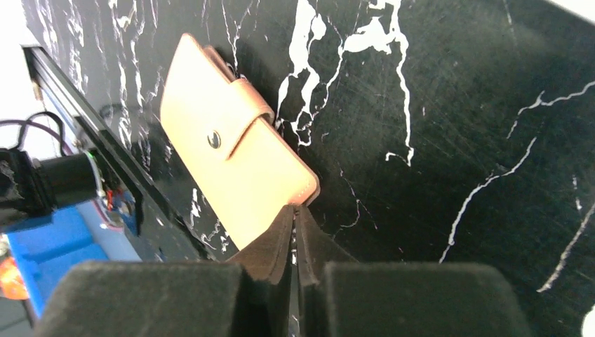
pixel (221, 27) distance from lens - 16.1 centimeters.
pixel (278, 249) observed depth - 8.9 centimeters.
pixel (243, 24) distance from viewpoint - 15.0 centimeters.
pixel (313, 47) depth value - 12.5 centimeters.
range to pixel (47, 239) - 54.6 centimeters.
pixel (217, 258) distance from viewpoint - 24.2 centimeters.
